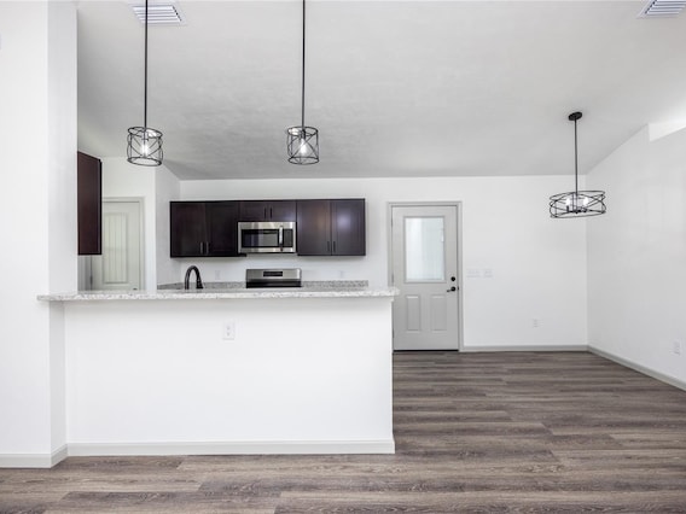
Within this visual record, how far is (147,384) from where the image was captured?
2.64 m

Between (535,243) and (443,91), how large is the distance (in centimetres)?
271

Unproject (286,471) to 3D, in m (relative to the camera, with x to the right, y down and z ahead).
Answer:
(-0.32, 1.21, 2.38)

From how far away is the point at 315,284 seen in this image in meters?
5.36

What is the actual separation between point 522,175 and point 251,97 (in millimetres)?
3556

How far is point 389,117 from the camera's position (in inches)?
158

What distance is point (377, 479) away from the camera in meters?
2.26

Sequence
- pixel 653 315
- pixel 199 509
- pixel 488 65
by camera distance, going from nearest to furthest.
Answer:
pixel 199 509
pixel 488 65
pixel 653 315

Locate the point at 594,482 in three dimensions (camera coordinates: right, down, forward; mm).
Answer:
(1348, 1204, 2179)

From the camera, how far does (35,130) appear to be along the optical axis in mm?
2524

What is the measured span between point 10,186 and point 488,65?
339 centimetres

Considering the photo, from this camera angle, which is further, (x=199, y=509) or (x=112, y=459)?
(x=112, y=459)

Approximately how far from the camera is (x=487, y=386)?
391 centimetres

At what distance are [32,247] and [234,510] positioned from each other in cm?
188

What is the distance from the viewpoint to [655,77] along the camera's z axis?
3434 mm

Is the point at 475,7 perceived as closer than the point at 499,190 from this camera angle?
Yes

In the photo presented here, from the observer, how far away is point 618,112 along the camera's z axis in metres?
3.94

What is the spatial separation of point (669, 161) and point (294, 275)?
4.15 metres

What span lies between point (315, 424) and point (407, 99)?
2.80m

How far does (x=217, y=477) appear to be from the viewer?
2.34 meters

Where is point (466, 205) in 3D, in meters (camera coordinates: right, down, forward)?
(1.63, -0.68, 5.42)

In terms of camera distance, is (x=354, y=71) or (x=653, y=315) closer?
(x=354, y=71)

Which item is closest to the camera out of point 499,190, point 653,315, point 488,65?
point 488,65
